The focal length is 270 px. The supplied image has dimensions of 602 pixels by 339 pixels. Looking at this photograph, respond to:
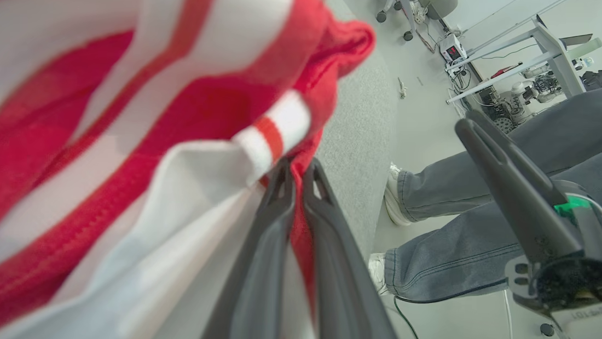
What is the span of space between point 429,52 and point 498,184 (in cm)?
257.6

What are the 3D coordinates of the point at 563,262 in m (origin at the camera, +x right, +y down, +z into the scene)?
(0.120, 0.043, 0.124)

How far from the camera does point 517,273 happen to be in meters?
0.161

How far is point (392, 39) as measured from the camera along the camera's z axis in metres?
1.695

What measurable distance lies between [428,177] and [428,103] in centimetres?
119.7

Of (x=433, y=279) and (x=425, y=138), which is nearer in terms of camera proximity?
(x=433, y=279)

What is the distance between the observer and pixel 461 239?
1.921ft

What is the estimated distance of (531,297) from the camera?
5.36 inches

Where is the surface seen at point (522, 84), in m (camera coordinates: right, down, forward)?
(2.374, -0.912, 2.822)

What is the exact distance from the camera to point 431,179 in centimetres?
76.8

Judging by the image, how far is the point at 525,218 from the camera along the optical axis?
0.126 m

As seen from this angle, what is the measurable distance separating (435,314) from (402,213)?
0.452 m

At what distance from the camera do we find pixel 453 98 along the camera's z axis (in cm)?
215.9

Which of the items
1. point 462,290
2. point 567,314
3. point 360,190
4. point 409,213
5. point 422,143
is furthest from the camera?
point 422,143

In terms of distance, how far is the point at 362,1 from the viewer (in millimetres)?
1522

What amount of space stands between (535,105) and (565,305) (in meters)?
3.592

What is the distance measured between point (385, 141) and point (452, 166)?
1.749 ft

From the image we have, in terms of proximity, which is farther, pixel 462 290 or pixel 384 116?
pixel 462 290

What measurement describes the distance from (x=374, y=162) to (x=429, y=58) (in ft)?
7.756

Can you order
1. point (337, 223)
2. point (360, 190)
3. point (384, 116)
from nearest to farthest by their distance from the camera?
point (337, 223) → point (360, 190) → point (384, 116)

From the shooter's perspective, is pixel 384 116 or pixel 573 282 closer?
pixel 573 282

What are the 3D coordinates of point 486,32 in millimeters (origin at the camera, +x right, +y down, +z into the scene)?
(1971, -1459, 2764)

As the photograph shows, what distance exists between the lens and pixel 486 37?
9.026 ft
